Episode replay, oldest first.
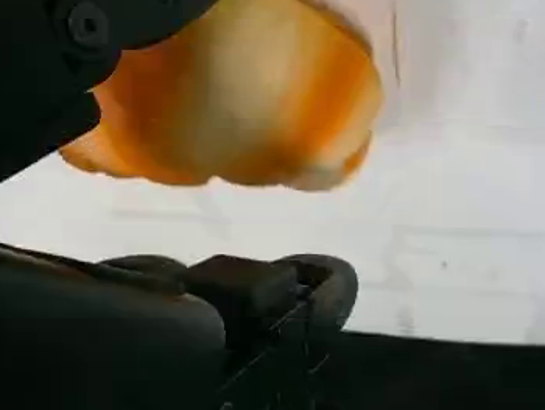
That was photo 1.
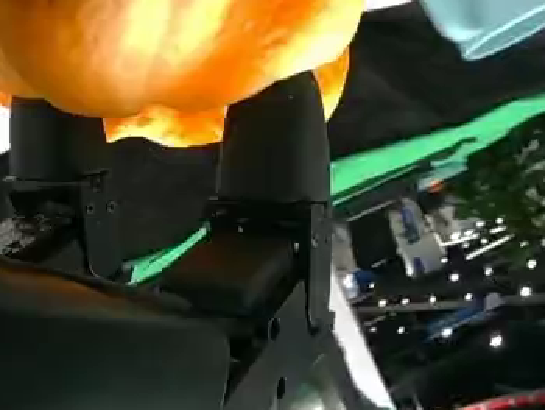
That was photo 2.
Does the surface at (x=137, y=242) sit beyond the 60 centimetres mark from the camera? Yes
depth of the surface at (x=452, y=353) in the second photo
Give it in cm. The camera is 550 centimetres from the surface at (x=452, y=353) in the second photo.
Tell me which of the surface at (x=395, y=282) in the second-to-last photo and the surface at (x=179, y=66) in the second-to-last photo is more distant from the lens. The surface at (x=395, y=282) in the second-to-last photo, it's more distant.
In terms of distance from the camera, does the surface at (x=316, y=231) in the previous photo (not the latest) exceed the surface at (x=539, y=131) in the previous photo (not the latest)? Yes
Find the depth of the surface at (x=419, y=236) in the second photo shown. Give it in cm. About 523 centimetres.
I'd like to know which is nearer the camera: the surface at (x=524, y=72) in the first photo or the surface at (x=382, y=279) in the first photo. Going with the surface at (x=524, y=72) in the first photo.
